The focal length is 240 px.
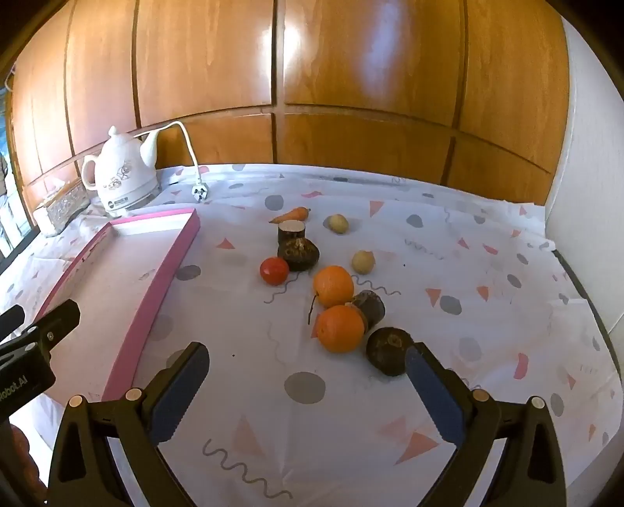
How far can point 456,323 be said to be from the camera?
212 mm

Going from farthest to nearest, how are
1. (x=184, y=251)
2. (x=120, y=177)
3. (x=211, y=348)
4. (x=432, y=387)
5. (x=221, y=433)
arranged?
(x=120, y=177) > (x=184, y=251) > (x=211, y=348) > (x=221, y=433) > (x=432, y=387)

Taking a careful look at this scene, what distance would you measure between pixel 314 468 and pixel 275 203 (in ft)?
1.127

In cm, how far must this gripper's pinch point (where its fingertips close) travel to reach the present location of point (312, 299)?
10.4

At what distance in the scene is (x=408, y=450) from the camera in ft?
0.398

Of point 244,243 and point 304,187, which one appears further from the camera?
point 304,187

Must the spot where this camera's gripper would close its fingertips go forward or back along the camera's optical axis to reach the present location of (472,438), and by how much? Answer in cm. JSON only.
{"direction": "back", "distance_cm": 8.6}

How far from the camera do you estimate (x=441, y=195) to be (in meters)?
0.435

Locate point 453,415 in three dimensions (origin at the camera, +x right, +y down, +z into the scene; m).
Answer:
(0.048, 0.047, 0.057)

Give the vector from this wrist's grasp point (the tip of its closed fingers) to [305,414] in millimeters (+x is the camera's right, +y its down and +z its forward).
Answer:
(-2, 62, 17)

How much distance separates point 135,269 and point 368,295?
0.277 m

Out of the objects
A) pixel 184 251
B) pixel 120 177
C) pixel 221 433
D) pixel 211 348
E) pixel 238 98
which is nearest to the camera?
pixel 221 433

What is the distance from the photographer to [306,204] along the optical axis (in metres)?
0.358

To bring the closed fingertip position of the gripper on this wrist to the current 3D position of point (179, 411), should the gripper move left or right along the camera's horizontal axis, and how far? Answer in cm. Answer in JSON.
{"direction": "left", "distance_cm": 4.9}

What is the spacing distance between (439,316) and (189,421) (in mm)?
247

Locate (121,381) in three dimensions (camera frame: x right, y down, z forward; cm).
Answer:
(-14.1, 8.3, 12.7)

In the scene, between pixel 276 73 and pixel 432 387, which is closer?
pixel 432 387

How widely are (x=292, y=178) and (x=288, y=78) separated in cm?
21.6

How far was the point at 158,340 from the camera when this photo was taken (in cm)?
18.0

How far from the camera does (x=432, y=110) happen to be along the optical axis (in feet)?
1.163

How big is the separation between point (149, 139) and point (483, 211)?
2.389 ft

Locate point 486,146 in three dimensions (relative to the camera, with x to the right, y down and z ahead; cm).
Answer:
(40.4, -28.3, 37.1)

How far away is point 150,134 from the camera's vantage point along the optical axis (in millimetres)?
350

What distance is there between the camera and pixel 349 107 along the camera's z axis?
1.270 feet

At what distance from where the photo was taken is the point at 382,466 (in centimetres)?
11.4

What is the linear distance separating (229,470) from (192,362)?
0.094 metres

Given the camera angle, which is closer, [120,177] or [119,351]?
[119,351]
